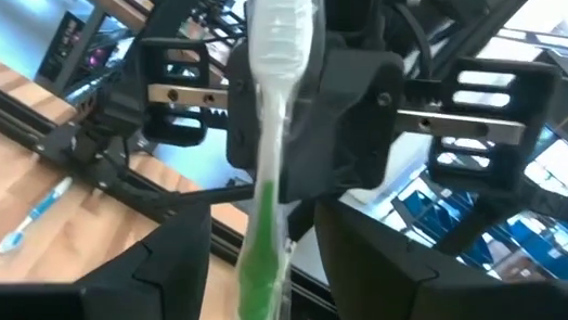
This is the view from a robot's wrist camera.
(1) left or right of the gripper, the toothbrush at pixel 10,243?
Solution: Left
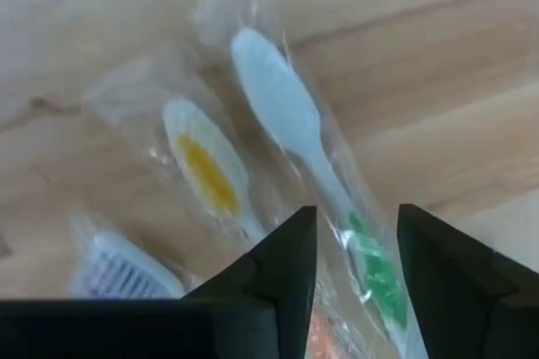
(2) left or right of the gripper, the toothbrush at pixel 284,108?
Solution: Left
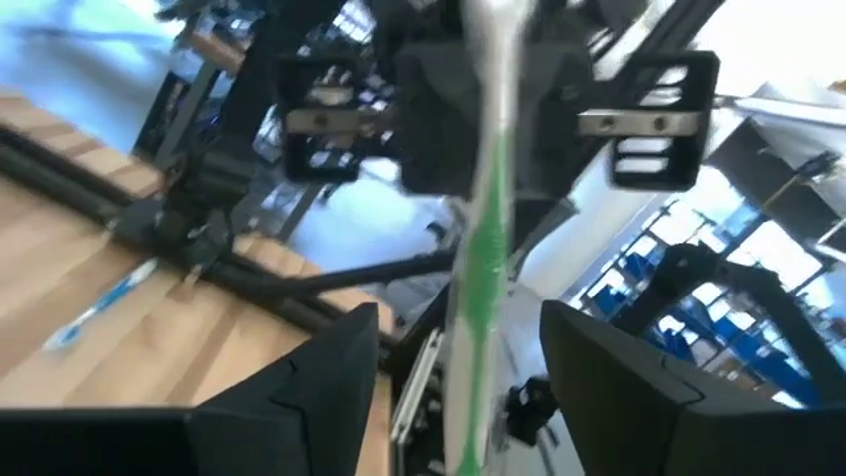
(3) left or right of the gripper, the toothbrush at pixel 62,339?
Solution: Left
